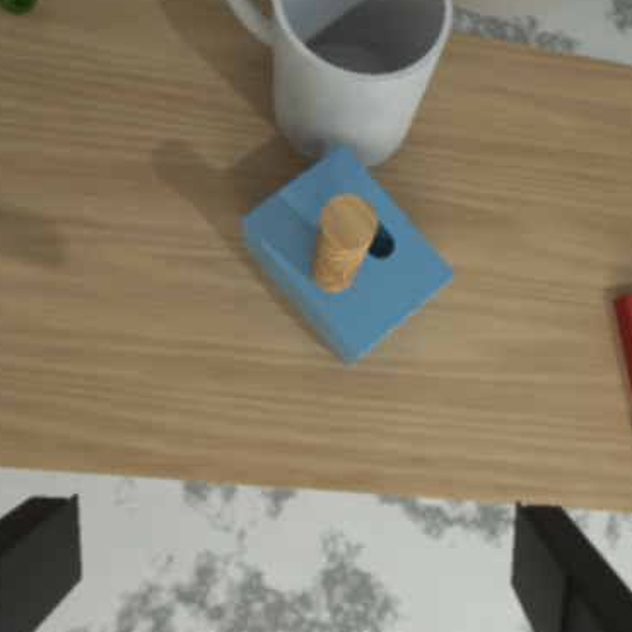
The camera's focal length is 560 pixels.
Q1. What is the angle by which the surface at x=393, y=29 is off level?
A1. 90°

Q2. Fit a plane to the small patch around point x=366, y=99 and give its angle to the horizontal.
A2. 90°

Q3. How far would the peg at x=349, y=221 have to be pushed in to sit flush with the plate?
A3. 6.0 centimeters

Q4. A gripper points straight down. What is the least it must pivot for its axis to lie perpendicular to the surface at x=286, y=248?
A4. 0°

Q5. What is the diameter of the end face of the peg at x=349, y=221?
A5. 2.0 centimeters

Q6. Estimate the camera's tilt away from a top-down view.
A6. 12°

